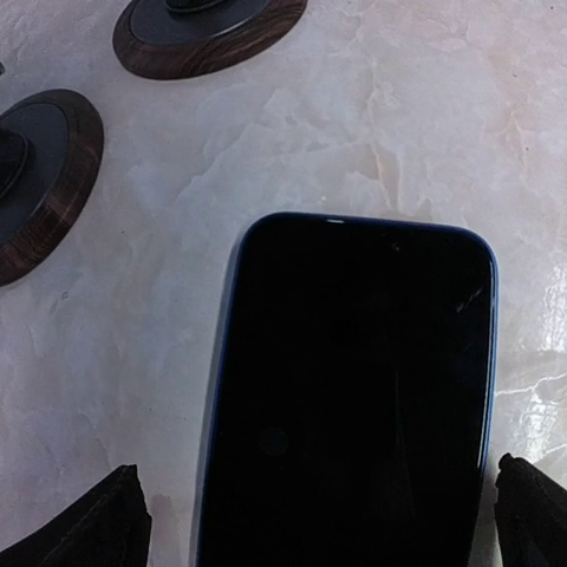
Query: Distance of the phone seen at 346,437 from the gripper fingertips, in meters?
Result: 0.016m.
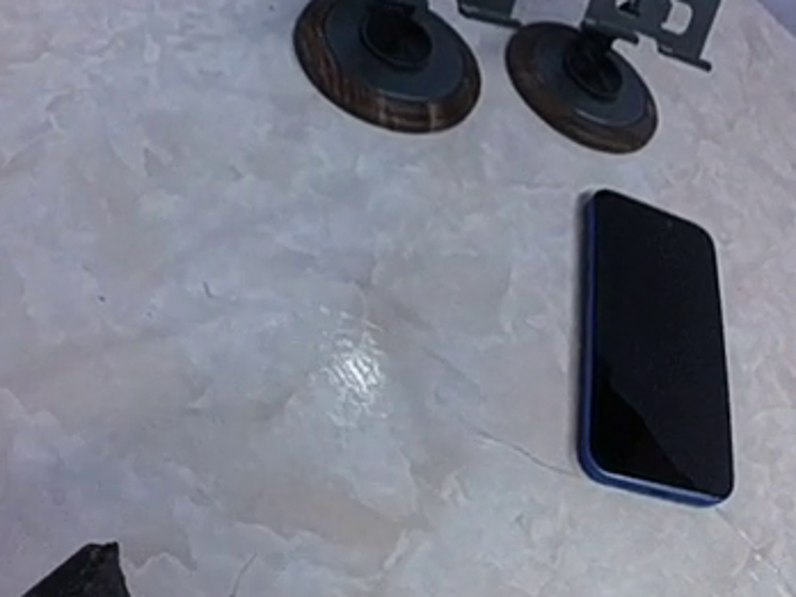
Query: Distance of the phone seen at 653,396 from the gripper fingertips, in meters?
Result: 0.237m.
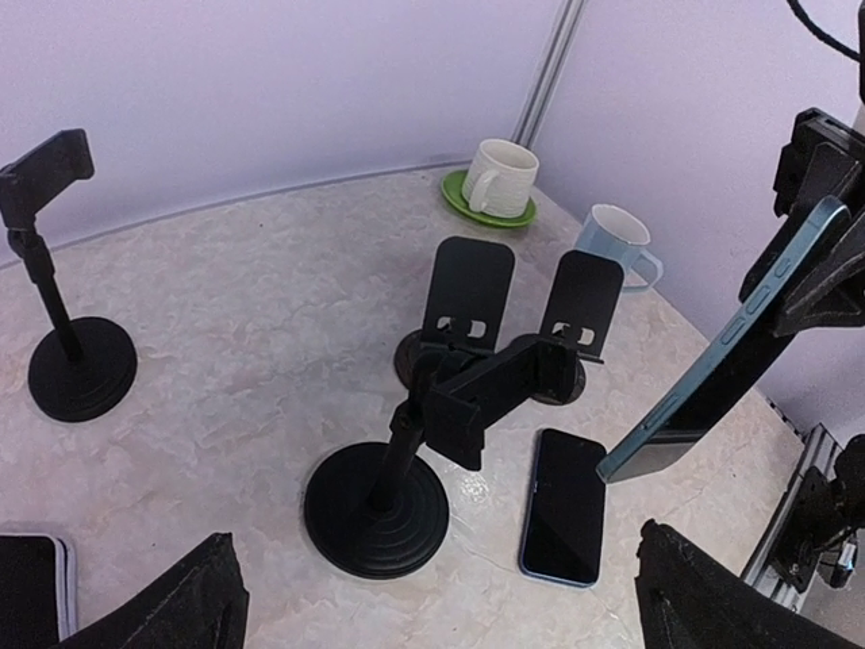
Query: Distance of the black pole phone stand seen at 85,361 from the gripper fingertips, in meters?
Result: 0.401m.
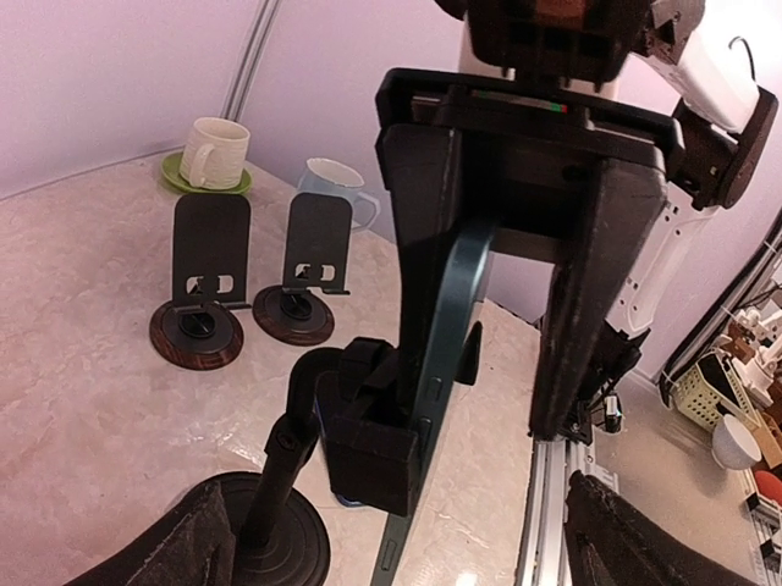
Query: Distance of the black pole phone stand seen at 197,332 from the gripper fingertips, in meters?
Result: 0.336m.
